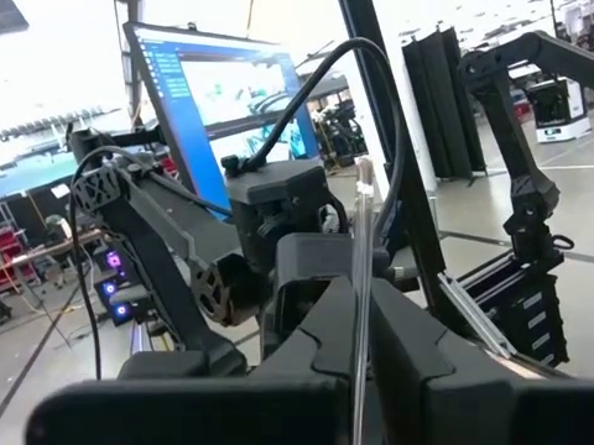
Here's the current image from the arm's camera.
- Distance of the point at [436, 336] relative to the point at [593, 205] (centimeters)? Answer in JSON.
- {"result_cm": 346.0}
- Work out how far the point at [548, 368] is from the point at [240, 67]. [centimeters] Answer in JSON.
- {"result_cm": 91.2}
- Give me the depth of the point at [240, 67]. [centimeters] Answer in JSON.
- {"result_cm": 101.9}
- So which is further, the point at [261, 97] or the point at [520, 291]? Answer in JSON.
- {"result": "point at [261, 97]"}
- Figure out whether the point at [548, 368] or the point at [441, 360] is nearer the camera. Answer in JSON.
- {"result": "point at [441, 360]"}
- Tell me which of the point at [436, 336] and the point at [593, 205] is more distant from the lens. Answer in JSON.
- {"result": "point at [593, 205]"}
